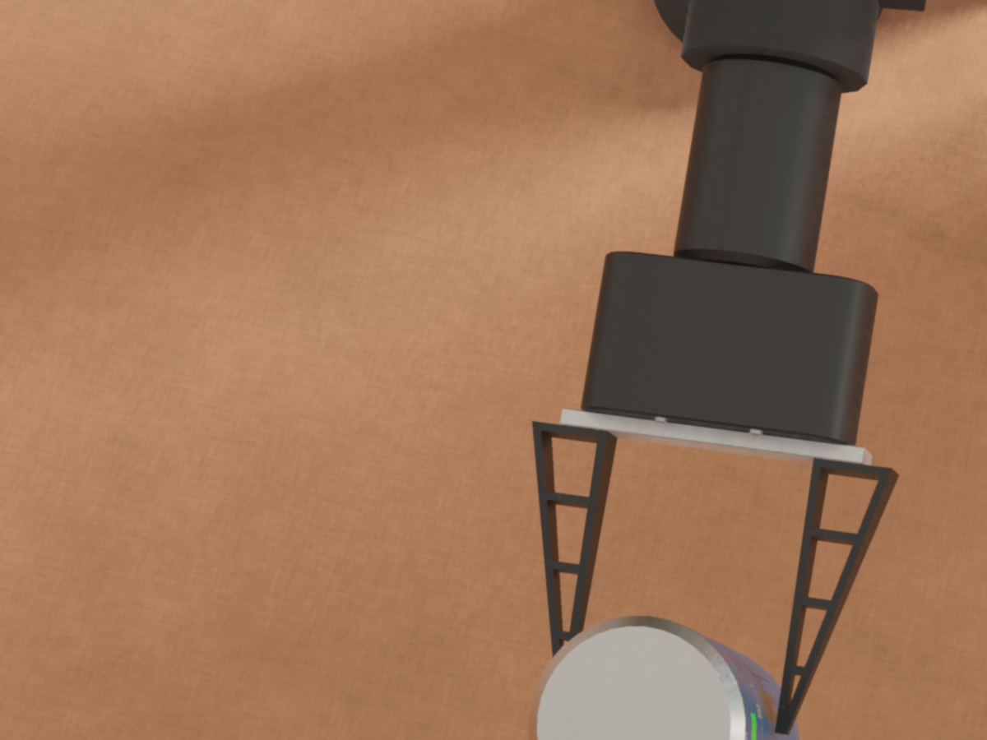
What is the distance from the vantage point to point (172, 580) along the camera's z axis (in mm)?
1538

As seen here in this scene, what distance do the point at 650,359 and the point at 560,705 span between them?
5.10 inches

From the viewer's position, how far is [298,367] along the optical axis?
1598 millimetres

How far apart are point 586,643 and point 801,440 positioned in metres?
0.108

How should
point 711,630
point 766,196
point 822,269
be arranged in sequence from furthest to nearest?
point 822,269, point 711,630, point 766,196

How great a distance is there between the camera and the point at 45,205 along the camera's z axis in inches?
65.00

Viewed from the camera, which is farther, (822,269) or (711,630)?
(822,269)

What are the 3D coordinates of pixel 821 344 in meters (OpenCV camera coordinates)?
(0.113, -0.009, 1.218)

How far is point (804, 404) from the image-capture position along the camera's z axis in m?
1.216

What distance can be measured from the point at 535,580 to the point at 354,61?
300 mm

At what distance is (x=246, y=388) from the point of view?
5.223ft

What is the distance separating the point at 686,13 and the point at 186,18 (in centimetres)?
24.3

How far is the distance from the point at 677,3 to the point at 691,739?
58.4 cm

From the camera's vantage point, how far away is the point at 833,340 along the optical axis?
1.218m

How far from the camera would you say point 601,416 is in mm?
1244

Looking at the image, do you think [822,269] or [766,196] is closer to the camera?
[766,196]

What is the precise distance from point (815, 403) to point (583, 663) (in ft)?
0.402

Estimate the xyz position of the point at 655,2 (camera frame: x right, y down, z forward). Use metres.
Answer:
(0.078, -0.177, 1.703)

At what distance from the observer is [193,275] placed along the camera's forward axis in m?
1.627

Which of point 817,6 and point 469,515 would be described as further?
point 469,515

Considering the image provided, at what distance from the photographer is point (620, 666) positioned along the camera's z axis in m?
1.180

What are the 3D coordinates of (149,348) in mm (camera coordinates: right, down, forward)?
(-156, -10, 1605)

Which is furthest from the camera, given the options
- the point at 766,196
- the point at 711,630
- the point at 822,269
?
the point at 822,269
